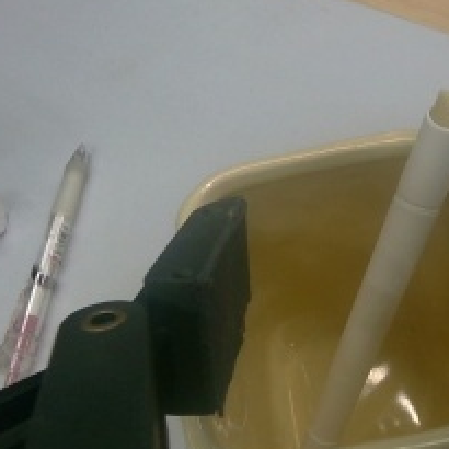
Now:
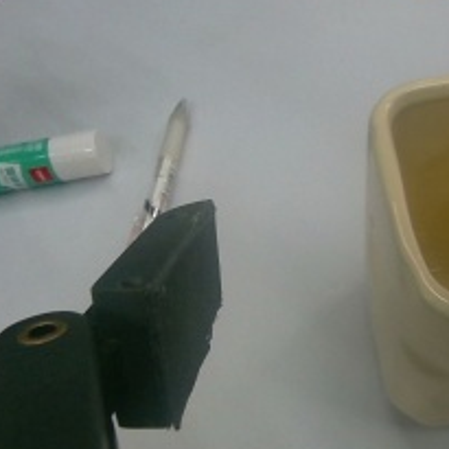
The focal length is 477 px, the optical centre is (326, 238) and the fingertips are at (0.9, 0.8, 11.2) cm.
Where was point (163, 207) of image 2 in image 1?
[55, 271]
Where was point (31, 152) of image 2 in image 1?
out of view
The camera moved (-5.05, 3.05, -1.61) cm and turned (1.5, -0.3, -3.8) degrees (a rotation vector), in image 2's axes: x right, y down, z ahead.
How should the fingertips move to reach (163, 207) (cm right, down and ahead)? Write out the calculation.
In image 1: (55, 271)
Lens distortion: small
With the camera's turn undone = (55, 271) rotated by (-1.5, 0.3, 3.8) degrees = (56, 266)
Parallax in x = 56 - 163 = -107 px
Pixels from centre = 56 - 326 = -270 px
Depth = (focal length * move right - pixels from centre * move ahead) / parallax = (477 * (-5.05) - (-270) * (-1.61)) / (-107) = (-2408.85 - 434.7) / (-107) = -2843.55 / (-107) = 26.6 cm
Right of the camera = (x - centre x) * depth / focal length = (163 - 326) * 26.6 / 477 = -9.1 cm
Down from the camera = (y - centre y) * depth / focal length = (207 - 238) * 26.6 / 477 = -1.7 cm
Offset = (right, down, depth) - fingertips = (-9.1, -1.7, 26.6) - (0.9, 0.8, 11.2) = (-10.0, -2.5, 15.4) cm
Would the fingertips close on that exact spot? no
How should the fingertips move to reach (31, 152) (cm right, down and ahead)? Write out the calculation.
In image 1: out of view, so can't triangulate
Estimated depth: about 25.6 cm
Right of the camera: about -16.0 cm
Down from the camera: about -4.7 cm
Offset = (right, down, depth) - fingertips = (-16.0, -4.7, 25.6) - (0.9, 0.8, 11.2) = (-16.9, -5.5, 14.4) cm
Would the fingertips close on that exact spot? no
